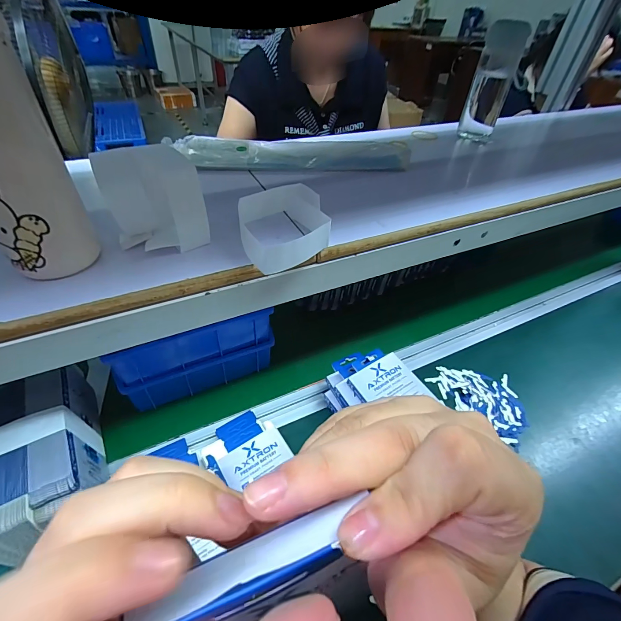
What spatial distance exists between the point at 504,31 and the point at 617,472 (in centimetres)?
64.4

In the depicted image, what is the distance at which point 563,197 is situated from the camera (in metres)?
0.468

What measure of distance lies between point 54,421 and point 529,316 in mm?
728

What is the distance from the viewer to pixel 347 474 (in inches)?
3.77

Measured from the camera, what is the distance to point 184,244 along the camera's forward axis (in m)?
0.303

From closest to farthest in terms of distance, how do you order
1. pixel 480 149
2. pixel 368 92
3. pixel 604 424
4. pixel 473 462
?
1. pixel 473 462
2. pixel 604 424
3. pixel 480 149
4. pixel 368 92

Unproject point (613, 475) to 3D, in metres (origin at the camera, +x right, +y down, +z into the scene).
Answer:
(0.378, 0.206, 0.421)

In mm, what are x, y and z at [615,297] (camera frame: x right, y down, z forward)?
(600, -26, 665)

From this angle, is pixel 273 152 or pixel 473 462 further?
pixel 273 152

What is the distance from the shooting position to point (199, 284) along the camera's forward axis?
0.955 feet

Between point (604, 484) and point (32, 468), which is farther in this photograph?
point (604, 484)

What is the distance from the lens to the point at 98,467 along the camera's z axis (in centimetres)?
36.6

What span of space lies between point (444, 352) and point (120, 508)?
1.744 ft

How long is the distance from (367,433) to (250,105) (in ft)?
3.003

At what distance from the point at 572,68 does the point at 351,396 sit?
0.906 metres

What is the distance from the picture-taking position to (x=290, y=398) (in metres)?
0.464

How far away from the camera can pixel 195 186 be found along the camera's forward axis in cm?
28.2

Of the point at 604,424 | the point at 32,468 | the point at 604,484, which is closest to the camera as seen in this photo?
the point at 32,468

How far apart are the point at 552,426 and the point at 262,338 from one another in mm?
417

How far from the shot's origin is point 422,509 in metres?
0.091

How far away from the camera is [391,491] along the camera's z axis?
97mm

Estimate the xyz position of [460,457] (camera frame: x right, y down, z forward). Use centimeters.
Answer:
(4.0, 4.0, 9.1)

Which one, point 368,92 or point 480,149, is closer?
point 480,149
